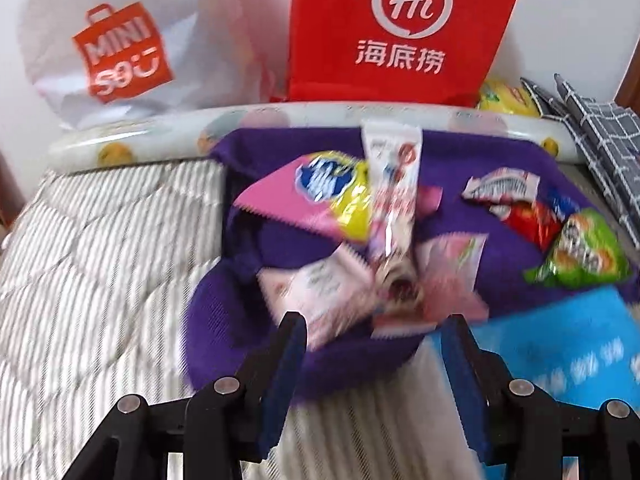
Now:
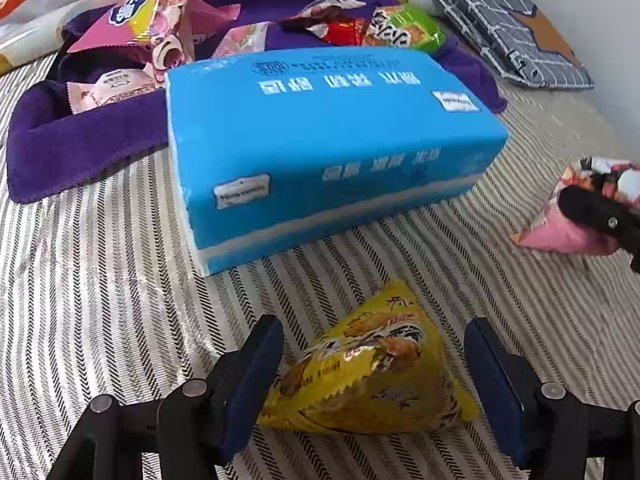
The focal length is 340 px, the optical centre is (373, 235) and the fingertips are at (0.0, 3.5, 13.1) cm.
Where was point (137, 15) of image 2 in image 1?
[344, 201]
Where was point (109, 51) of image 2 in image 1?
[297, 227]
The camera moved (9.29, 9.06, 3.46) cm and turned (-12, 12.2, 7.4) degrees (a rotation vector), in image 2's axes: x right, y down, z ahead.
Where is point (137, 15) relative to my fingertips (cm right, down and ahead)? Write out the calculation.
Match in image 1: (344, 201)
Lens distortion: too large to triangulate
Estimated depth ~ 15.0 cm
Right of the camera ~ -15.9 cm
Down from the camera ~ -14.7 cm
From the fingertips = (right, down, depth) - fingertips = (-15.9, -14.7, 15.0) - (0.0, 3.5, 13.1) = (-15.9, -18.2, 1.9) cm
Is that point where the fingertips would close? no
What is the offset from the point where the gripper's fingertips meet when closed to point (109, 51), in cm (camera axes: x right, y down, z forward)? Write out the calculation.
Match in image 1: (297, 227)
Lens distortion: too large to triangulate
Estimated depth ~ 16.0 cm
Right of the camera ~ -18.8 cm
Down from the camera ~ -13.1 cm
From the fingertips = (right, down, depth) - fingertips = (-18.8, -13.1, 16.0) - (0.0, 3.5, 13.1) = (-18.8, -16.6, 2.9) cm
Is that point where the fingertips would close? no
